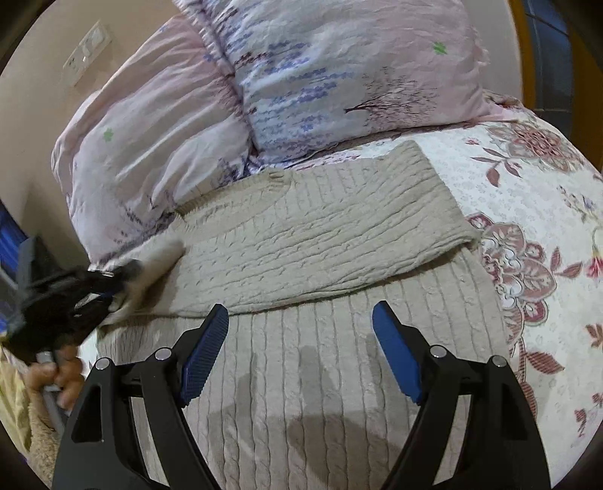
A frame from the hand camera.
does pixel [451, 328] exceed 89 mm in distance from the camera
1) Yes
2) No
1)
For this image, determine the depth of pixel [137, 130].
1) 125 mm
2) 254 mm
2)
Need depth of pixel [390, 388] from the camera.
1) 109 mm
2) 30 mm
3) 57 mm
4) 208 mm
1)
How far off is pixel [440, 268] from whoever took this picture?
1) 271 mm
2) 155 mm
2)
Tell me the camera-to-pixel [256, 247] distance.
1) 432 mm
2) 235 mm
2)
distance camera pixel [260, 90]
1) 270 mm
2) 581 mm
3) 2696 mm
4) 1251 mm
1)
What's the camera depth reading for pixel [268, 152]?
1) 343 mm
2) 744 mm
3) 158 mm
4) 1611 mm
1)
